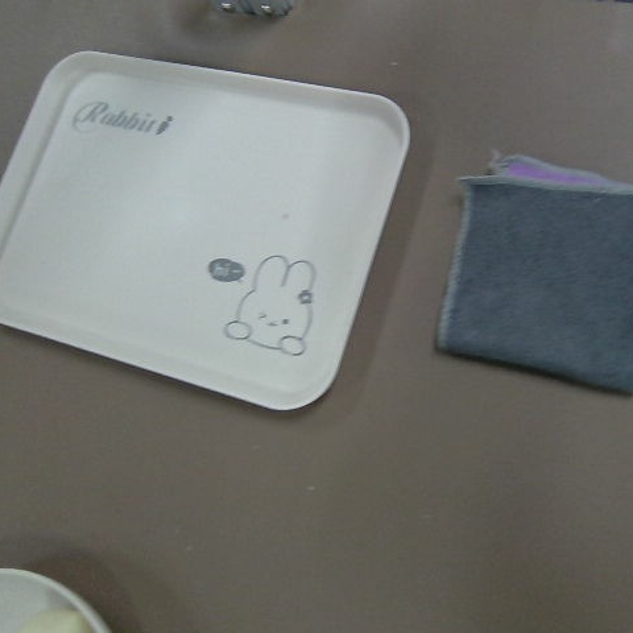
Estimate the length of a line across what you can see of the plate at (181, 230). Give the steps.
Real size ≈ 22.6 cm
Edge pixels: (138, 366), (230, 73)
Apparent size = √((230 − 138)² + (366 − 73)²) = 307 px
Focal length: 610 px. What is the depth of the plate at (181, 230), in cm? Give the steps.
Distance from the camera = focal length × real size / apparent size = 610 × 22.6 / 307 = 44.9 cm
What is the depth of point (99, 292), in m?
0.445
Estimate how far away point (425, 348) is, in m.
0.387
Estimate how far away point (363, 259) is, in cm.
40.7
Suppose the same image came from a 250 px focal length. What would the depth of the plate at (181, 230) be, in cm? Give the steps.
Distance from the camera = focal length × real size / apparent size = 250 × 22.6 / 307 = 18.4 cm
